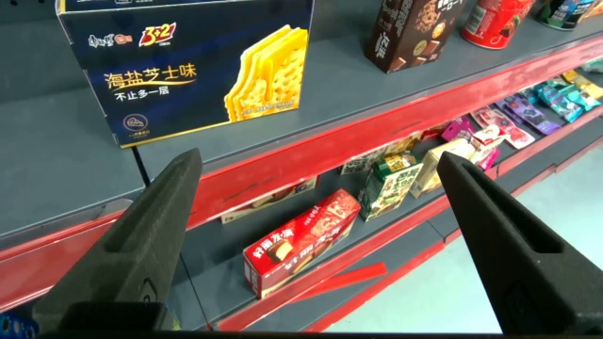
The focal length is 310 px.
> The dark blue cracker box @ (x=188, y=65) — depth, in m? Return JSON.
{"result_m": 0.217}
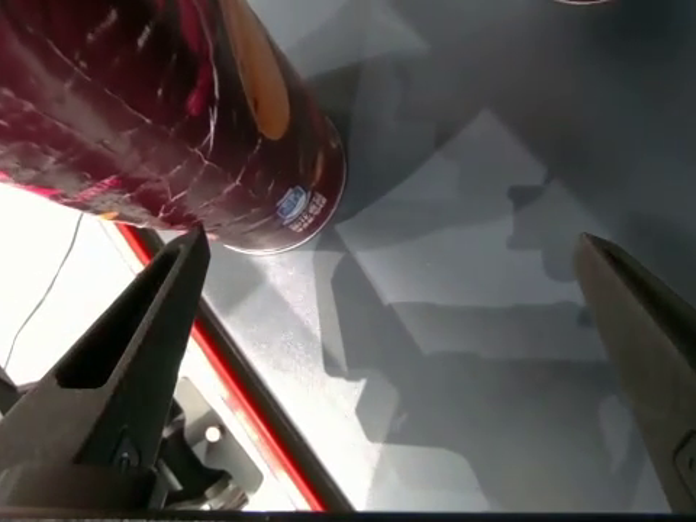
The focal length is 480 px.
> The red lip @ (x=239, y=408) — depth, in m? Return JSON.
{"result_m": 0.196}
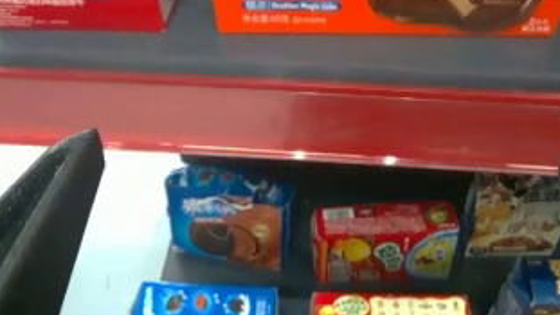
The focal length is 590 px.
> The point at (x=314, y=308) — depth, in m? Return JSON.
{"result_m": 0.497}
